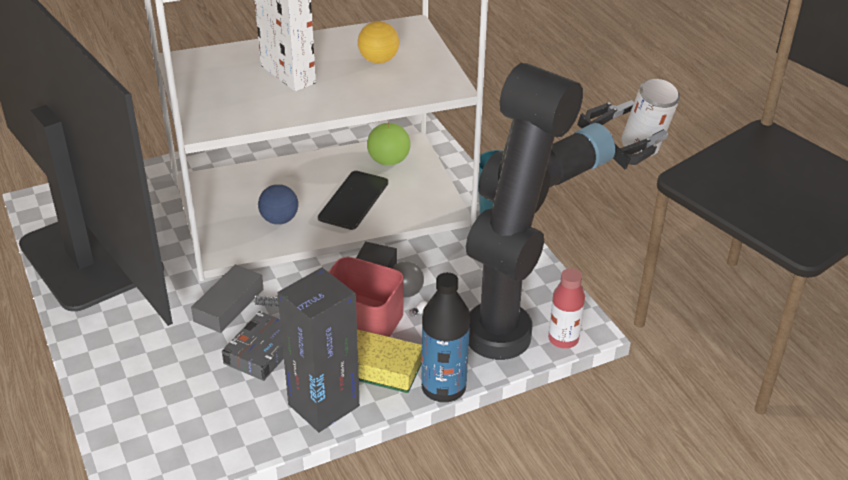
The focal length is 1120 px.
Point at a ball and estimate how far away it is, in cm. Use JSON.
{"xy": [378, 42], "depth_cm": 174.7}
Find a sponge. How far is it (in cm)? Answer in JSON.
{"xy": [387, 361], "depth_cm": 159.1}
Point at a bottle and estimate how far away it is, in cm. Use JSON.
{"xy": [445, 342], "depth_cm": 150.3}
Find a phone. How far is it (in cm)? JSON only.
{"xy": [353, 200], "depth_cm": 189.9}
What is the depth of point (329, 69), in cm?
177.9
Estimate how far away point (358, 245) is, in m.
1.834
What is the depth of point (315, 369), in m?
1.455
